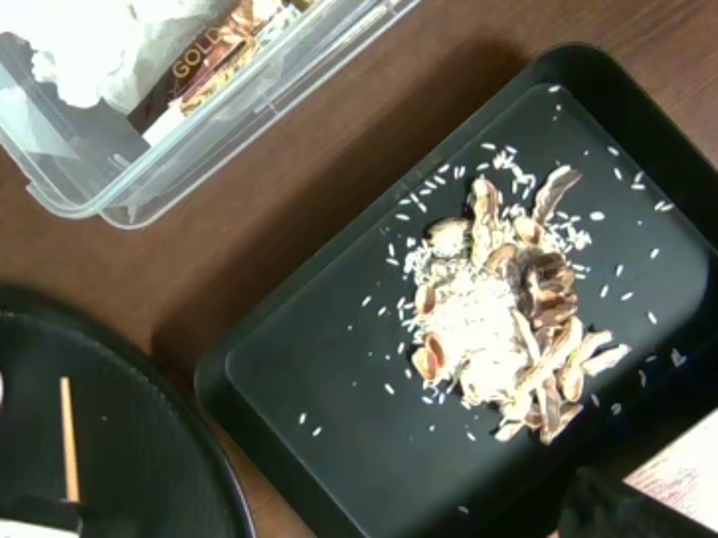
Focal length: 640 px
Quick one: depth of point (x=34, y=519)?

275 mm

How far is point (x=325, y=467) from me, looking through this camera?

379 mm

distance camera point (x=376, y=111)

373 mm

